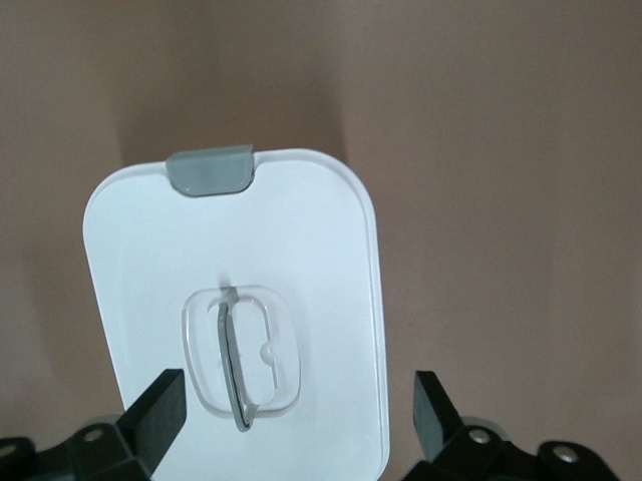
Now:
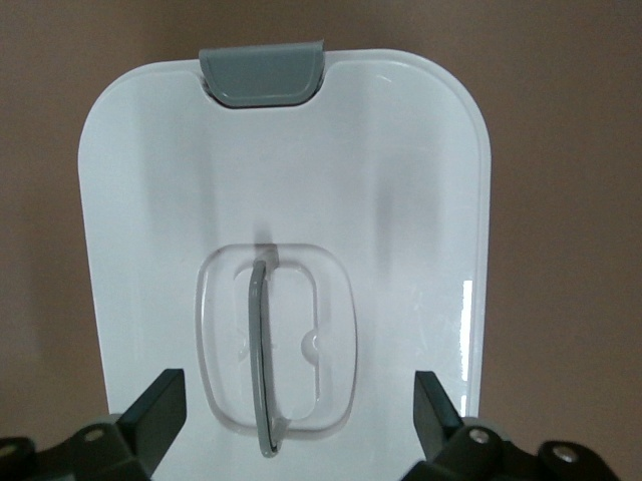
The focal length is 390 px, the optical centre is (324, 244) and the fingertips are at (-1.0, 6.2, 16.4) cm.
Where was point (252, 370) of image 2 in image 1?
[225, 374]
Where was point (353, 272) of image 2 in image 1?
[290, 301]
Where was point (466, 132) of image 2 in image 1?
[355, 205]
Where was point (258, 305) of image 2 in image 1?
[224, 332]
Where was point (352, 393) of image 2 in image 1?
[300, 382]
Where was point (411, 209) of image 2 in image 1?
[324, 258]
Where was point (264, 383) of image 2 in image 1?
[234, 382]
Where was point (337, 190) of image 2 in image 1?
[272, 248]
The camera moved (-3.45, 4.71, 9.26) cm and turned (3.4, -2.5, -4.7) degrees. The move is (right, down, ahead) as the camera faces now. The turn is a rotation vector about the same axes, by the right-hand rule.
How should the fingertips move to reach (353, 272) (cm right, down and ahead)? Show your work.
Same point in image 1: (290, 301)
Lens distortion: small
With the camera's turn undone = (290, 301) rotated by (-3.4, 2.5, 4.7) degrees = (301, 322)
Shift in x = 301 − 353 = -52 px
Pixels from centre = 301 − 324 = -23 px
Depth = (focal length × move right − pixels from centre × move ahead) ÷ shift = (390 × (-3.45) − (-23) × 9.26) ÷ (-52) = (-1345.5 − (-212.98)) ÷ (-52) = -1132.52 ÷ (-52) = 21.8 cm
Right of the camera = (x − centre x) × depth ÷ focal length = (353 − 324) × 21.8 ÷ 390 = 1.6 cm
Down from the camera = (y − centre y) × depth ÷ focal length = (272 − 244) × 21.8 ÷ 390 = 1.6 cm
From the fingertips = (right, down, depth) − fingertips = (1.6, 1.6, 21.8) − (-1.0, 6.2, 16.4) = (2.6, -4.6, 5.4) cm
Between the fingers? no
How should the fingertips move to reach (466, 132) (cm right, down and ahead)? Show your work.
Same point in image 1: (355, 205)
Lens distortion: small
With the camera's turn undone = (355, 205) rotated by (-3.4, 2.5, 4.7) degrees = (374, 231)
Shift in y = 231 − 132 = 99 px
Pixels from centre = 231 − 244 = -13 px
Depth = (focal length × move down − pixels from centre × move ahead) ÷ shift = (390 × 4.71 − (-13) × 9.26) ÷ 99 = (1836.9 − (-120.38)) ÷ 99 = 1957.28 ÷ 99 = 19.8 cm
Right of the camera = (x − centre x) × depth ÷ focal length = (466 − 324) × 19.8 ÷ 390 = 7.2 cm
Down from the camera = (y − centre y) × depth ÷ focal length = (132 − 244) × 19.8 ÷ 390 = -5.7 cm
From the fingertips = (right, down, depth) − fingertips = (7.2, -5.7, 19.8) − (-1.0, 6.2, 16.4) = (8.2, -11.9, 3.4) cm
Between the fingers? no
